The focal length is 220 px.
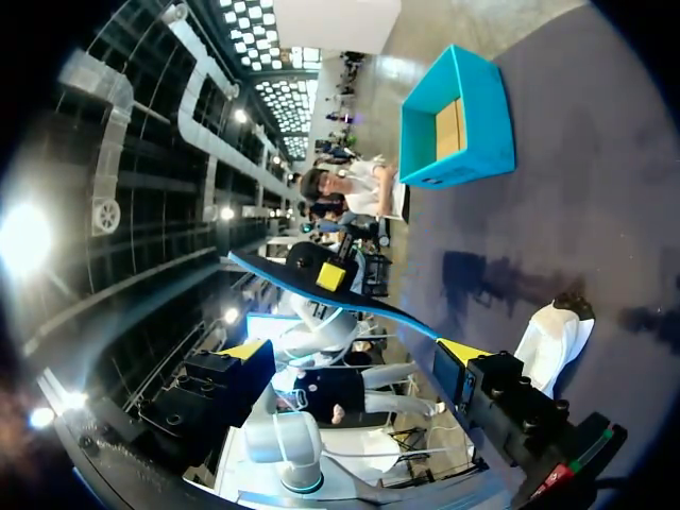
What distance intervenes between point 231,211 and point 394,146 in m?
5.201

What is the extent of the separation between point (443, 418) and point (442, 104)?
7.577 ft

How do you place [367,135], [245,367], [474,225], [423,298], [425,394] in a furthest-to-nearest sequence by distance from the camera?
[367,135]
[425,394]
[423,298]
[474,225]
[245,367]

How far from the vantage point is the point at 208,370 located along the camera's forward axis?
0.199ft

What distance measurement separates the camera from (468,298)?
52.4 centimetres

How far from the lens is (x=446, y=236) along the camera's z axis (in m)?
0.643

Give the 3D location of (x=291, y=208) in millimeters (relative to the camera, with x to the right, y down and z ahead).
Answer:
(-2167, -1796, 7313)

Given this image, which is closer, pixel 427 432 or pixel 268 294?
pixel 427 432

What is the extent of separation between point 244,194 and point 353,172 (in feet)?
20.599

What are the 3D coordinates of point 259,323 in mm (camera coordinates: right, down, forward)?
(-928, 608, 1987)

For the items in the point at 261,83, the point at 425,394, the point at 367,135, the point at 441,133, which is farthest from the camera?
the point at 261,83

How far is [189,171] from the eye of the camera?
415.8cm

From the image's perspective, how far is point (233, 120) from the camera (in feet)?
17.288

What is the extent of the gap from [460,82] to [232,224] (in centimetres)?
722.2

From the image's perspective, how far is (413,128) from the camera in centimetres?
64.5

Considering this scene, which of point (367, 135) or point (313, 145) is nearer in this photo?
point (367, 135)

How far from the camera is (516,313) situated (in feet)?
1.147

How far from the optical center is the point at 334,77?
5.294 meters

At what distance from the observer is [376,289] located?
12.901ft

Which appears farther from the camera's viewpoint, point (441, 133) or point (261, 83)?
point (261, 83)

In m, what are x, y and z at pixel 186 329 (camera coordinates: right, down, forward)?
(-3.929, 1.603, 3.953)

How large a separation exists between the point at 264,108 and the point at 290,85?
1274 millimetres

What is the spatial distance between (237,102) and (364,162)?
6.742 meters
